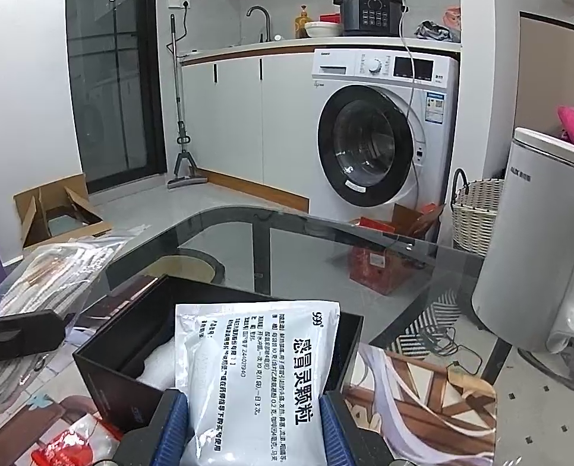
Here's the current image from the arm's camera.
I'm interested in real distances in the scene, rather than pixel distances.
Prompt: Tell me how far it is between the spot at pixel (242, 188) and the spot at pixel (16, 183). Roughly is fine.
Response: 130 centimetres

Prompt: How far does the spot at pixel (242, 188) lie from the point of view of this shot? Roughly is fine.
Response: 221 centimetres

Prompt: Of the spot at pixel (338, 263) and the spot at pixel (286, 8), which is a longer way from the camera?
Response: the spot at pixel (286, 8)

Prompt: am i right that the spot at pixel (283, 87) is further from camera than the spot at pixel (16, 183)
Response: yes

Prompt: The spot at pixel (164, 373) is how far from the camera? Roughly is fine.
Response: 26 centimetres

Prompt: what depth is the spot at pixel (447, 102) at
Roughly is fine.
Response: 114 centimetres

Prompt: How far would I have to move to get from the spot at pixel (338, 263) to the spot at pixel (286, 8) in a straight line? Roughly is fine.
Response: 219 centimetres

